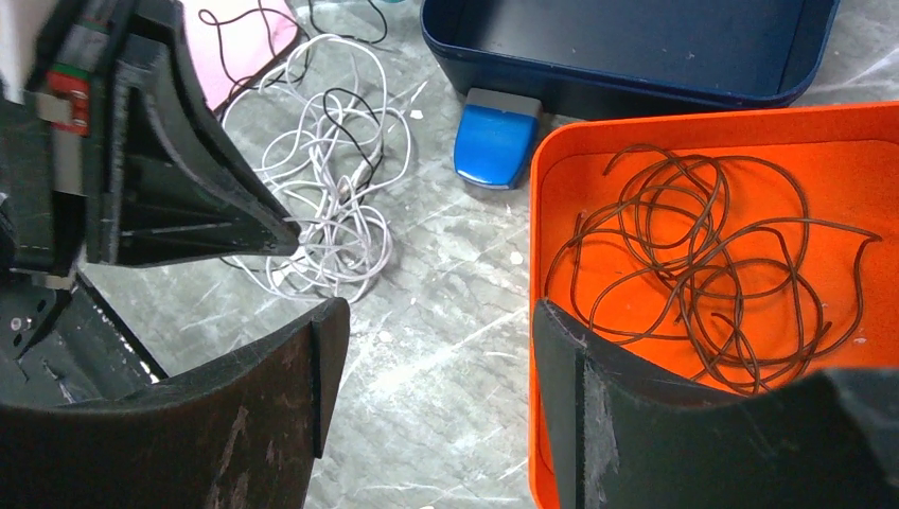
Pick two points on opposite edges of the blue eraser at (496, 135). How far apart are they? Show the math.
Actual size ≈ 5.3 cm
Edge pixels: (486, 187), (505, 93)
Apparent size = √((505 − 486)² + (187 − 93)²) = 96 px
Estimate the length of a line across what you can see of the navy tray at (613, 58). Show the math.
Actual size ≈ 17.1 cm
Edge pixels: (437, 59), (820, 59)
Apparent size = 820 − 437 = 383 px
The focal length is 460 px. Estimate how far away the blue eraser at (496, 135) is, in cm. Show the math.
Distance = focal length × actual size / apparent size = 460 × 5.3 / 96 = 25.4 cm
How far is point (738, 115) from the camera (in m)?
0.191
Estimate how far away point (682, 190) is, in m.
0.224
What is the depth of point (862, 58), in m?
0.232
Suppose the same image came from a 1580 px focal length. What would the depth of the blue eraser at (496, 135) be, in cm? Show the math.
Distance = focal length × actual size / apparent size = 1580 × 5.3 / 96 = 87.2 cm
